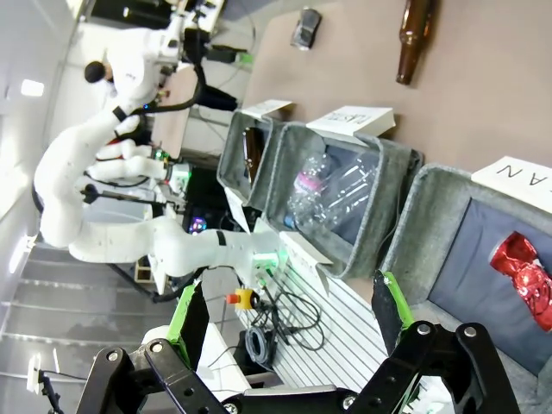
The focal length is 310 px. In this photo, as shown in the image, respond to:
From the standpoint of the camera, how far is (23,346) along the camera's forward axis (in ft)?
6.948

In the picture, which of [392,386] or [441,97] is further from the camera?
[441,97]

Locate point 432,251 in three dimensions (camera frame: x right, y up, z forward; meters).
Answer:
(0.220, -0.054, 0.405)

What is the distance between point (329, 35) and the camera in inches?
26.86

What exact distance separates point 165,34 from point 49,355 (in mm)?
3064

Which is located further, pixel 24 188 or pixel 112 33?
pixel 112 33

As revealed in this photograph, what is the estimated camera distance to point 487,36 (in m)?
0.347

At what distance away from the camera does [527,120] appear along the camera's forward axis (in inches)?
12.06

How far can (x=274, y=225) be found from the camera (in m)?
0.662

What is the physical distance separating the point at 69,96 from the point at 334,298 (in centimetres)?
523.8

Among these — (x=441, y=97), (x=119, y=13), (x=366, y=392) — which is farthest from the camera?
(x=119, y=13)

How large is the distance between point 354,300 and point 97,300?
141.36 inches

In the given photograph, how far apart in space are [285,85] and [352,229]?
0.486 meters

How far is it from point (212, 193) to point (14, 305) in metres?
2.743

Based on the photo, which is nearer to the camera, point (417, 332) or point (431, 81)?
point (417, 332)

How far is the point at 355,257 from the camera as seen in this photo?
44.2cm

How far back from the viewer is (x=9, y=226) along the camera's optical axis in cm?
294.4

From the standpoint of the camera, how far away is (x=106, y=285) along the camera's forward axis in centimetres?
362.4

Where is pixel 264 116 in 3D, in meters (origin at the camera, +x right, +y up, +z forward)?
(-0.029, 0.234, 0.737)

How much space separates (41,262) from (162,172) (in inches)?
119.02

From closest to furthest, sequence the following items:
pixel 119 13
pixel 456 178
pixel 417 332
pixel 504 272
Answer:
1. pixel 417 332
2. pixel 504 272
3. pixel 456 178
4. pixel 119 13

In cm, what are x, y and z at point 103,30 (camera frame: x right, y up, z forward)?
(-279.7, 293.9, 392.8)

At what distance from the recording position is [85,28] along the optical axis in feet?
12.409
